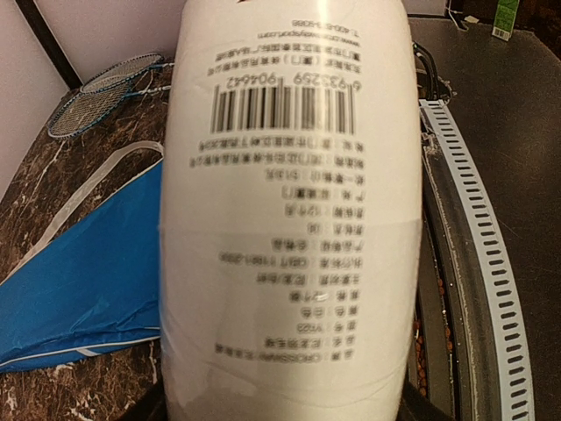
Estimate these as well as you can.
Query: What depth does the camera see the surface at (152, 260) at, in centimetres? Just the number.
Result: 30.0
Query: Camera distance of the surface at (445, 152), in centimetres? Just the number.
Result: 32.0
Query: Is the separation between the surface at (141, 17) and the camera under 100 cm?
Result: yes
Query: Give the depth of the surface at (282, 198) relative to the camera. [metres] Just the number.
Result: 0.041
